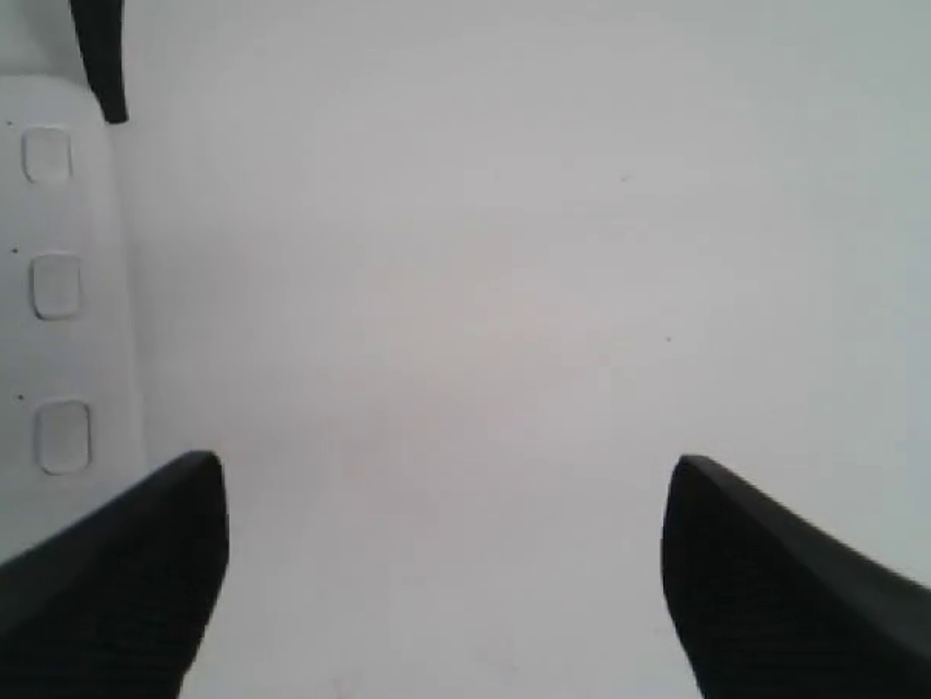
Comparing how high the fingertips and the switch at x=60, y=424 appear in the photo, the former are lower.
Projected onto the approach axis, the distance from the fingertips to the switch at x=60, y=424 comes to 8 centimetres.
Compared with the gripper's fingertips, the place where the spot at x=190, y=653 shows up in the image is lower.
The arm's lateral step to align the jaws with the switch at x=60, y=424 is 10 centimetres left.
